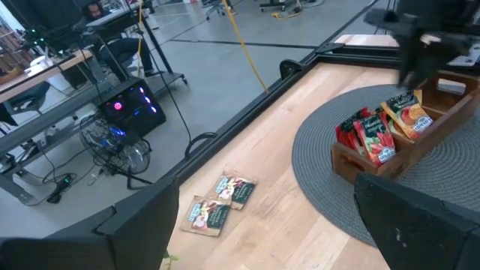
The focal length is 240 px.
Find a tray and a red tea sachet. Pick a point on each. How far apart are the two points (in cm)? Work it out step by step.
Tray: at (455, 107), depth ≈ 34.8 cm
Red tea sachet: at (373, 133), depth ≈ 33.3 cm
Gap across the image ≈ 13.3 cm
Depth gap = 34.8 − 33.3 = 1.5 cm
Total distance = √(gap across the image² + depth gap²) = √(13.3² + 1.5²) = 13.4 cm
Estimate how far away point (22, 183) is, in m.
2.345
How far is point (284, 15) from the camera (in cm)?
388.7
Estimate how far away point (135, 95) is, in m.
2.230
